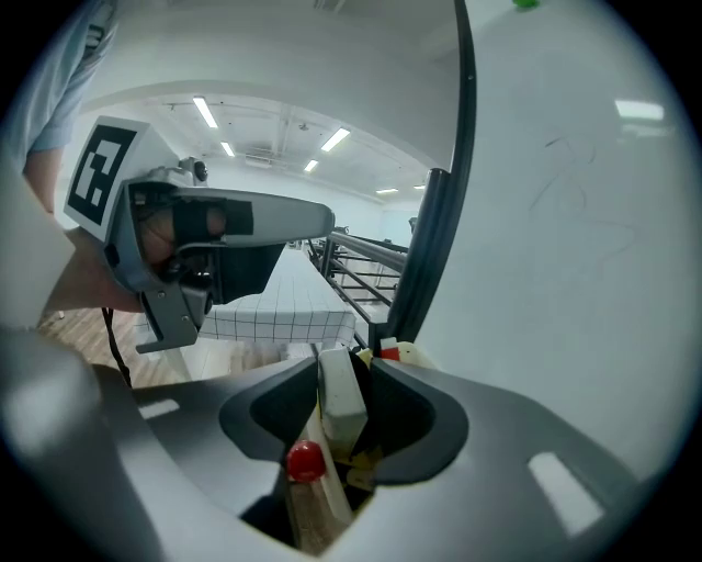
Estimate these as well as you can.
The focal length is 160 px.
Depth of pixel column 402, row 189 from the viewer? Give it in metres. Round it.
5.0m

Quick one: depth of the cream eraser at column 340, row 401? Give it in metres. Round it.
0.1m

Where along the depth axis is pixel column 223, row 316, counting from the camera? Give it in metres. Round it.
0.5m

